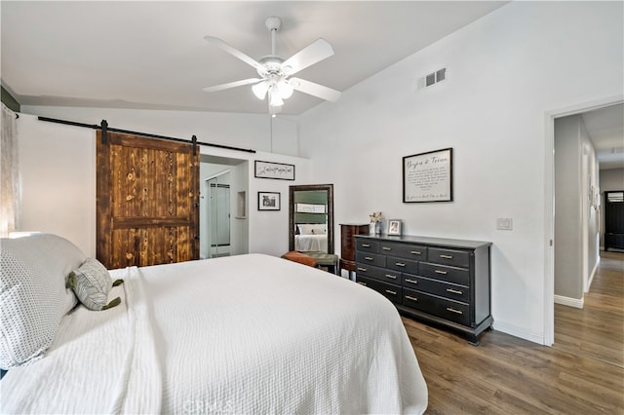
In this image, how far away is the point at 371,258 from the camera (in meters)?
3.19

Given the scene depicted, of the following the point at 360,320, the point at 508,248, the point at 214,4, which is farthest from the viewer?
the point at 508,248

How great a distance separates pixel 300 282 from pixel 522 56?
9.61ft

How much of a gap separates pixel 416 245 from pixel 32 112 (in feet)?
16.0

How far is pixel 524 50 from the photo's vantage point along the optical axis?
2467 mm

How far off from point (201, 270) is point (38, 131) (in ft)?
8.52

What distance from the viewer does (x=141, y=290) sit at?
1.49m

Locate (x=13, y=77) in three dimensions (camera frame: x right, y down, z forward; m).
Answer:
(-3.04, -1.33, 2.66)

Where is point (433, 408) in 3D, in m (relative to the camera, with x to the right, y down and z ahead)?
(0.74, 1.23, 1.60)

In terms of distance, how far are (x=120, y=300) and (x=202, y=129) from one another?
143 inches

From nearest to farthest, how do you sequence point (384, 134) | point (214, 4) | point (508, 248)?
point (214, 4), point (508, 248), point (384, 134)

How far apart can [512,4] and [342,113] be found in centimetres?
235

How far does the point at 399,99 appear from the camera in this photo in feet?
11.5

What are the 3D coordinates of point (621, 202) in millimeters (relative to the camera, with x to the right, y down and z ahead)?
(8833, -153, 7453)

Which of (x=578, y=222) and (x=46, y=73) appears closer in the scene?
(x=46, y=73)

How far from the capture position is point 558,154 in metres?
3.37

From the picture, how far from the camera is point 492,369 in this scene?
1986mm

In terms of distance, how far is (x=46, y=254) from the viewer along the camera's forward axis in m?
1.18

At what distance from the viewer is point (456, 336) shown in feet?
8.15

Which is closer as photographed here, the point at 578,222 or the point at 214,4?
the point at 214,4

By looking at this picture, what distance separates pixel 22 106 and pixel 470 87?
17.3ft

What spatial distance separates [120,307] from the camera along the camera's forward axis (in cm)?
129

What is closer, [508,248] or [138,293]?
[138,293]
